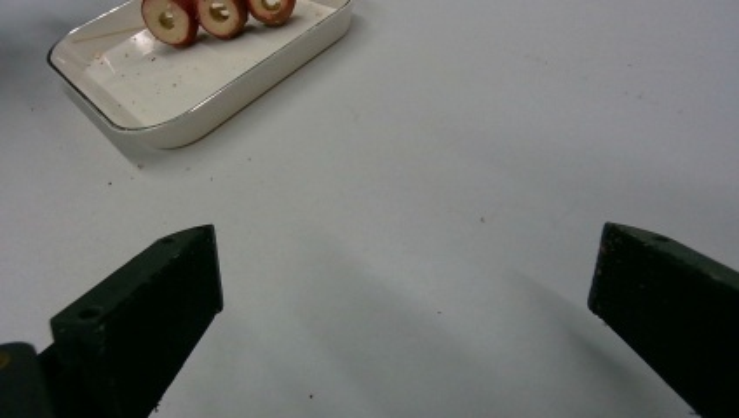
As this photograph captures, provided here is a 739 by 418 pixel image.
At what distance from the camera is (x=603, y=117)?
0.490 ft

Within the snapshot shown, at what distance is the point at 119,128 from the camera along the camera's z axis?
0.17 m

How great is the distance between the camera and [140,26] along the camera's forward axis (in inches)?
10.15

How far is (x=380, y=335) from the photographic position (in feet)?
0.37

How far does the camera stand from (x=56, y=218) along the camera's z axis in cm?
16.7

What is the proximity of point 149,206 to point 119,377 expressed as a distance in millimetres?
121

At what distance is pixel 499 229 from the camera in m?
0.13

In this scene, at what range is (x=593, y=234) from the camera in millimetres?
121

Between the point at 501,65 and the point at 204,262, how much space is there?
159mm

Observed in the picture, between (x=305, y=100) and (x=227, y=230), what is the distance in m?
0.08

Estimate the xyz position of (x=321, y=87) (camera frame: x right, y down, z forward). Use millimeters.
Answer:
(-24, -61, 191)

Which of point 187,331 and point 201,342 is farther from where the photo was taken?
point 201,342

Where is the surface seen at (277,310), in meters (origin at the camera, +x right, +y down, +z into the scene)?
(-0.029, 0.033, 0.123)

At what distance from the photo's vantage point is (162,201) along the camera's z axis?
0.16m

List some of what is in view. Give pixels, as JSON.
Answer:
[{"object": "tray", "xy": [216, 91]}]

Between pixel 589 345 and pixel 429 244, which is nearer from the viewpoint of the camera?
pixel 589 345

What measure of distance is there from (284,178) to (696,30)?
0.20m

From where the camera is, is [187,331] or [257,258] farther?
[257,258]
